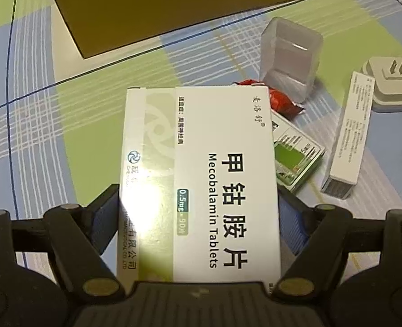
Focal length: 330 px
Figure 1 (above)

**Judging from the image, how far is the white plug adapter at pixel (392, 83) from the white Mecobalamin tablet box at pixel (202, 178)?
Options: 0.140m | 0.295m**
0.295m

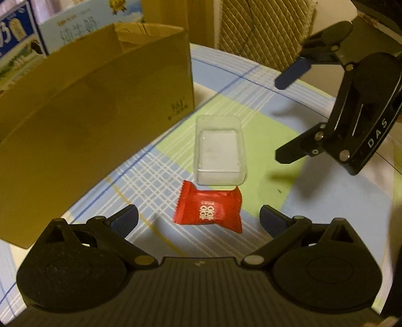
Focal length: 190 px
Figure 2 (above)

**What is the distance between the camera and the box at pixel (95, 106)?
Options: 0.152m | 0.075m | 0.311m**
0.152m

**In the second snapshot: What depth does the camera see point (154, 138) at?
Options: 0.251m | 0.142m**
0.251m

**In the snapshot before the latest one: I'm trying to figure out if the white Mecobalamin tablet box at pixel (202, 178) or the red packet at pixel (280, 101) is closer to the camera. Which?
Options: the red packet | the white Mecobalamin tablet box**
the white Mecobalamin tablet box

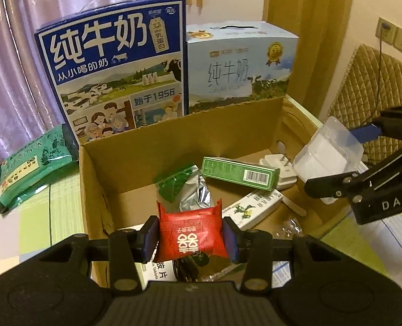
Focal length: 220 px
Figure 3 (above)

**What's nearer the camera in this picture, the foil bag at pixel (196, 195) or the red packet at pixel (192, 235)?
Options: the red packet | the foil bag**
the red packet

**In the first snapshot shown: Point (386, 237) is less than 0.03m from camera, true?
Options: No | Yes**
No

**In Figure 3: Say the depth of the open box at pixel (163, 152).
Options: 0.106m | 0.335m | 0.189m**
0.335m

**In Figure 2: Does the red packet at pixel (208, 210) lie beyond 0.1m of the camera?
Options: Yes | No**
Yes

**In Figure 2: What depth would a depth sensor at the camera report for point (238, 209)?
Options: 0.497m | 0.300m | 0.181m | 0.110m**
0.181m

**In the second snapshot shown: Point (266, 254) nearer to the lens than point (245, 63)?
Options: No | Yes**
Yes

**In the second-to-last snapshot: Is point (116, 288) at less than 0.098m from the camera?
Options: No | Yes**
Yes

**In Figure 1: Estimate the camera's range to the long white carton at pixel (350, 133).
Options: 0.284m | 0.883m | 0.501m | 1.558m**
0.284m

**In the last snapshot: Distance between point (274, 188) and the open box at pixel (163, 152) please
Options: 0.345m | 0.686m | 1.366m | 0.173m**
0.173m

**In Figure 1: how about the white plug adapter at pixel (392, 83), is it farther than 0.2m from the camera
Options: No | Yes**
Yes

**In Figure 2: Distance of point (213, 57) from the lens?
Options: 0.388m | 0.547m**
0.388m

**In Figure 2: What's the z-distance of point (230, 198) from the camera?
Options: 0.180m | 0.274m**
0.180m

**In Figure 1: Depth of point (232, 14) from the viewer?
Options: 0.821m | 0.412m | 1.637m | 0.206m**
0.412m

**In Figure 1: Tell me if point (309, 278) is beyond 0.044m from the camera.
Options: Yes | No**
Yes

